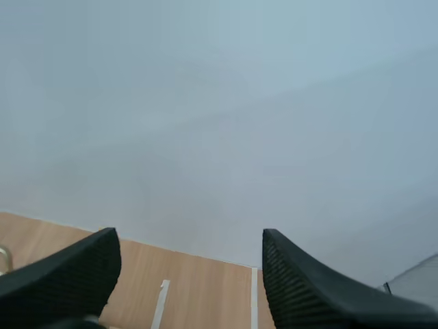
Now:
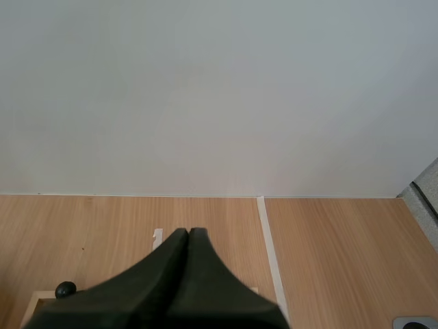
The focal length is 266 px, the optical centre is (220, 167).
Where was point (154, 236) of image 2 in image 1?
[161, 286]
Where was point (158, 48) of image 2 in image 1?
[206, 163]
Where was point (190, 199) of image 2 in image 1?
[197, 259]
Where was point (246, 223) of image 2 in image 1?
[239, 291]
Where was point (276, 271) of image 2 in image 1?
out of view
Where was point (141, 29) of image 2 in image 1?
[198, 152]
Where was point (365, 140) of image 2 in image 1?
[349, 248]
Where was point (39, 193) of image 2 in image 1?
[76, 226]
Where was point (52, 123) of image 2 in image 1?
[110, 187]
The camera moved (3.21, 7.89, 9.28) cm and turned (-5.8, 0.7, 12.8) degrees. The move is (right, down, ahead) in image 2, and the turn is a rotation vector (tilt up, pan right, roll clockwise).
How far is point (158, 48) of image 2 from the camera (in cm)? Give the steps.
In image 1: (206, 163)
Lens distortion: small
Without the rotation = (206, 163) rotated by (5.8, -0.7, -12.8) degrees = (199, 140)
Disparity in y = 140 - 48 = 92 px
Pixels from centre = 140 - 167 = -27 px
Depth = (focal length * move down - pixels from centre * move ahead) / disparity = (266 * 7.89 - (-27) * 9.28) / 92 = (2098.74 - (-250.56)) / 92 = 2349.3 / 92 = 25.5 cm
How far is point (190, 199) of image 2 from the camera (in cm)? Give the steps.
In image 1: (197, 259)
Lens distortion: small
Without the rotation = (197, 259) rotated by (5.8, -0.7, -12.8) degrees = (212, 233)
Disparity in y = 233 - 199 = 34 px
Pixels from centre = 233 - 167 = 66 px
Depth = (focal length * move down - pixels from centre * move ahead) / disparity = (266 * 7.89 - 66 * 9.28) / 34 = (2098.74 - 612.48) / 34 = 1486.26 / 34 = 43.7 cm
